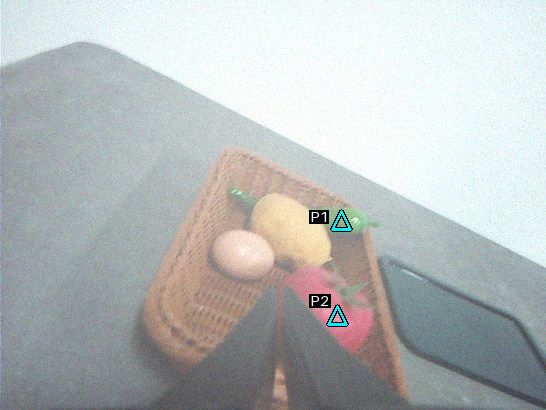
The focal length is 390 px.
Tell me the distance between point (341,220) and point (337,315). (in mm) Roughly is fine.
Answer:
Approx. 169 mm.
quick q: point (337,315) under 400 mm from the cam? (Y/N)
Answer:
Y.
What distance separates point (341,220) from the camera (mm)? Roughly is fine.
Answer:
Approx. 439 mm.
